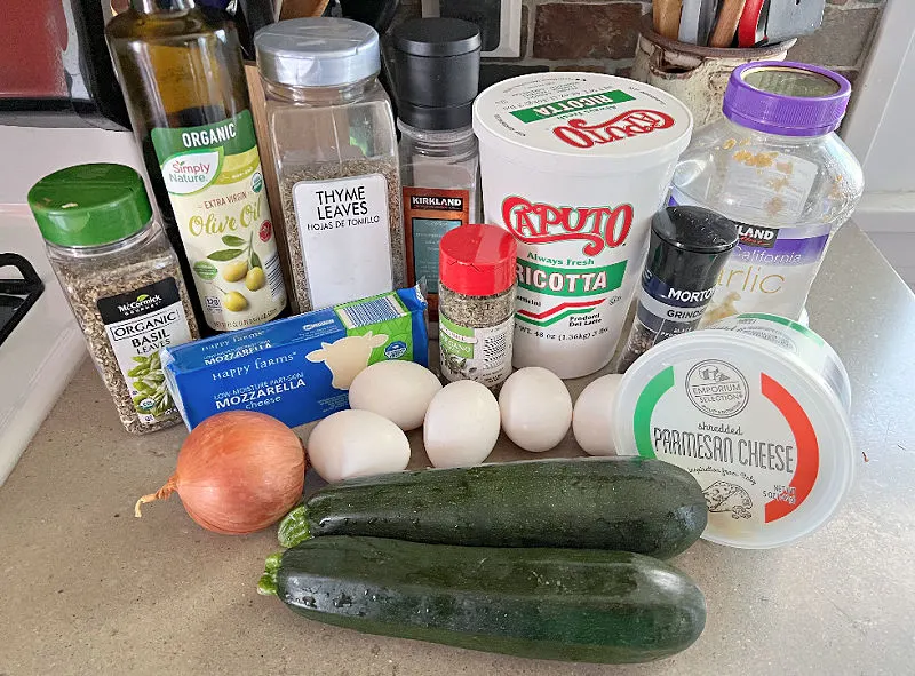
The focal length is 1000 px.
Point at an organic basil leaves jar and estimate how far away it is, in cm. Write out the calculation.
Position in the image: (118, 283)
Endpoints: (79, 166), (161, 427)
Size in the image = sqrt((161 - 79)**2 + (427 - 166)**2) = 274 px
Physical size ~ 15.8 cm
Distance from the camera = focal length * physical size / size in the image = 1000 * 15.8 / 274 = 57.7 cm
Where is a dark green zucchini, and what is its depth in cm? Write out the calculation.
Position in the image: (493, 598)
Endpoints: (263, 578), (702, 615)
Size in the image = sqrt((702 - 263)**2 + (615 - 578)**2) = 441 px
Physical size ~ 22.2 cm
Distance from the camera = focal length * physical size / size in the image = 1000 * 22.2 / 441 = 50.3 cm
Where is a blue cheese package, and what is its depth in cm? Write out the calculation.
Position in the image: (295, 358)
Endpoints: (172, 392), (423, 324)
Size in the image = sqrt((423 - 172)**2 + (392 - 324)**2) = 260 px
Physical size ~ 16.1 cm
Distance from the camera = focal length * physical size / size in the image = 1000 * 16.1 / 260 = 61.9 cm
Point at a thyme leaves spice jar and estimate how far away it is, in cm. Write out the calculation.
Position in the image: (334, 159)
Endpoints: (313, 20), (352, 299)
Size in the image = sqrt((352 - 313)**2 + (299 - 20)**2) = 282 px
Physical size ~ 17.4 cm
Distance from the camera = focal length * physical size / size in the image = 1000 * 17.4 / 282 = 61.7 cm
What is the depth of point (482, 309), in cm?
60.3
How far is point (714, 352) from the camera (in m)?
0.555
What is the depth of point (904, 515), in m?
0.582
